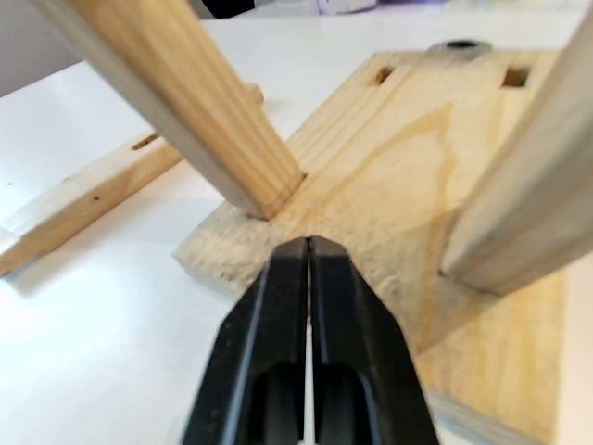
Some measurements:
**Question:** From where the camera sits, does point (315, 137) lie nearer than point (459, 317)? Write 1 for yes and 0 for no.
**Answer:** 0

